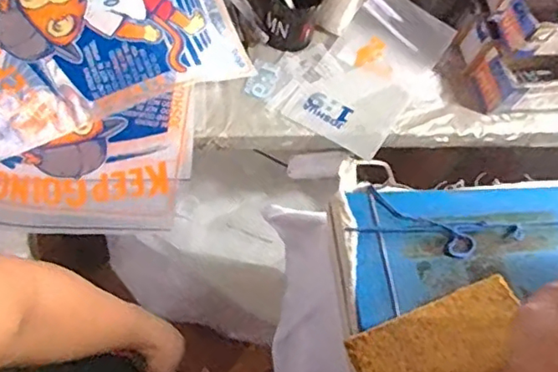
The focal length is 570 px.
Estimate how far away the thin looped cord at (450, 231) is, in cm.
56.0
